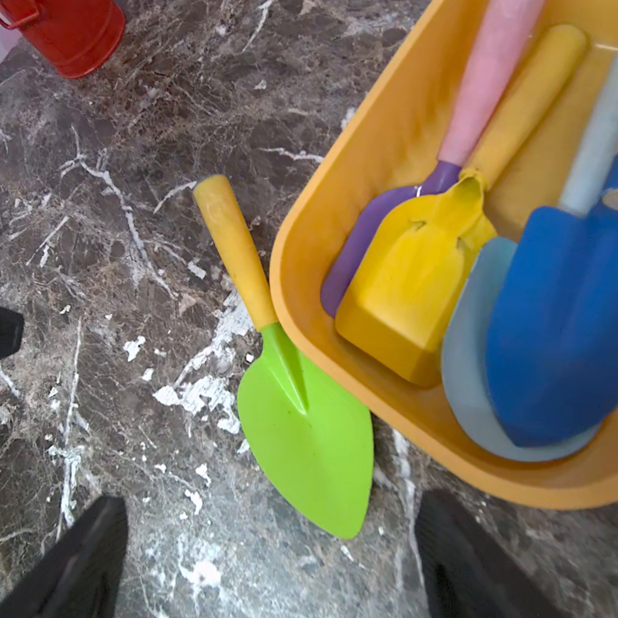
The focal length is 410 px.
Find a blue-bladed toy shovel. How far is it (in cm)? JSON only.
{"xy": [582, 310], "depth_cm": 17.3}
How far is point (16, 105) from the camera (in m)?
0.465
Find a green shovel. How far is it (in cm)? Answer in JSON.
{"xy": [307, 425], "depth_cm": 23.3}
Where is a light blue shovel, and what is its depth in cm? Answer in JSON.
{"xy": [463, 351], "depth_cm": 17.7}
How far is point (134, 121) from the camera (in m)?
0.379
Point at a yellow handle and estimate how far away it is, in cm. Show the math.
Position in the image: (213, 189)
Edges: (207, 179), (270, 324)
Size in the image = √((270 - 207)² + (324 - 179)²) = 158 px
Physical size ≈ 9.7 cm
Depth = focal length · physical size / size in the image = 410 · 9.7 / 158 = 25.2 cm
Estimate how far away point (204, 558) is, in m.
0.236
